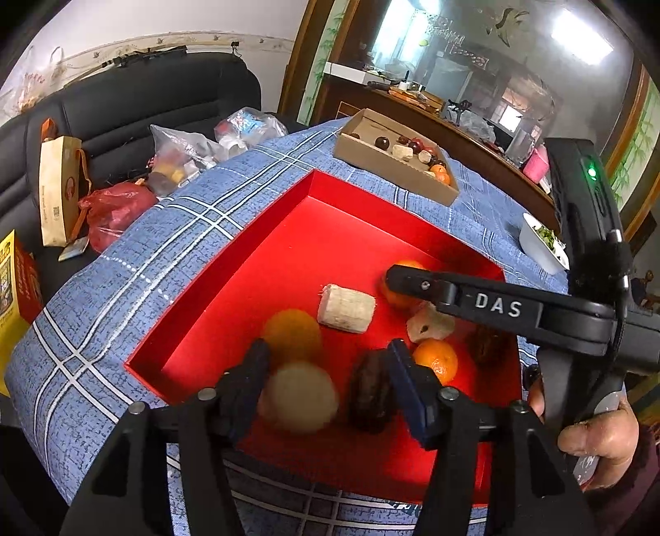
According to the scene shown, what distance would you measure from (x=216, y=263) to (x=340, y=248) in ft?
0.372

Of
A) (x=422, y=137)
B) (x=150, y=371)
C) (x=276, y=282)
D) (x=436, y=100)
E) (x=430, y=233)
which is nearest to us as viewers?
(x=150, y=371)

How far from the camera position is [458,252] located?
243 millimetres

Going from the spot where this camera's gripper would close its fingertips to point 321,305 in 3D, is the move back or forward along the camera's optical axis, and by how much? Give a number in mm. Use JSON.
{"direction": "forward", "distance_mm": 32}

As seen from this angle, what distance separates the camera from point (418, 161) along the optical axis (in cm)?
46.7

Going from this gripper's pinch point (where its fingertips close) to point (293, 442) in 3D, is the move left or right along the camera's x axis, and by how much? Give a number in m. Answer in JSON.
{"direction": "left", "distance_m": 0.019}

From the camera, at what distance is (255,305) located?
0.164 meters

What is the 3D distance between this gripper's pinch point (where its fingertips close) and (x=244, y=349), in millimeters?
52

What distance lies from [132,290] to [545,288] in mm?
545

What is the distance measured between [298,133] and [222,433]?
0.402 metres

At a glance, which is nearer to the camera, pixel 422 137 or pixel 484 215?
pixel 484 215

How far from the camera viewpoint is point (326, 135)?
388mm

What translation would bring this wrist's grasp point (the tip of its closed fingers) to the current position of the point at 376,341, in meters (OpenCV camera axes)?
(0.034, 0.010, 0.041)

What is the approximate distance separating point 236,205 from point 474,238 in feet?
1.068

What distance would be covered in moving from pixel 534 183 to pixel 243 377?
1.050m

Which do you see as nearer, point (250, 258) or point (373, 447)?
point (373, 447)

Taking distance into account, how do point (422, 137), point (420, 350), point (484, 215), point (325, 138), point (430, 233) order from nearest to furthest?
1. point (420, 350)
2. point (430, 233)
3. point (325, 138)
4. point (484, 215)
5. point (422, 137)

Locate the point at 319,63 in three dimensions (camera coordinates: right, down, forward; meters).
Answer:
(-0.051, -1.130, 0.987)

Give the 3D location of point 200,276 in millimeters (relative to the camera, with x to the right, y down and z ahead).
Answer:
(-71, 0, 128)

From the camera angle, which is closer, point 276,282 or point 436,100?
point 276,282

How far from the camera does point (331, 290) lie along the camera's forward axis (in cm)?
15.6

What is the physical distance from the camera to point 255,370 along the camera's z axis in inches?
3.52

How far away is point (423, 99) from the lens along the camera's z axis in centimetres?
79.8

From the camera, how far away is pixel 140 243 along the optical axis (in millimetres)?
151

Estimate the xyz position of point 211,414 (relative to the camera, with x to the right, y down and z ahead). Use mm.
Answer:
(-37, 43, 65)

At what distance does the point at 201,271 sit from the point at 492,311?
0.143 m

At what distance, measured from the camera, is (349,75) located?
2.599ft
